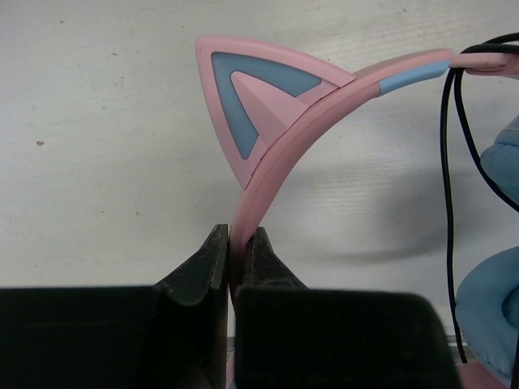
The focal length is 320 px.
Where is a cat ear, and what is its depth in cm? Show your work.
Position in the image: (260, 85)
Opposite edges: (204, 37), (291, 125)
Size in pixels = sqrt((291 - 204)**2 + (125 - 37)**2) = 124 px
Real size ~ 3.9 cm
Depth = focal length * real size / size in pixels = 320 * 3.9 / 124 = 10.1 cm
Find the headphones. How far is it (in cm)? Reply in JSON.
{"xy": [274, 97], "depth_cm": 10.4}
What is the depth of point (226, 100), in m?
0.105
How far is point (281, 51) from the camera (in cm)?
9.9
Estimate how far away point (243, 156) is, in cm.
11.2
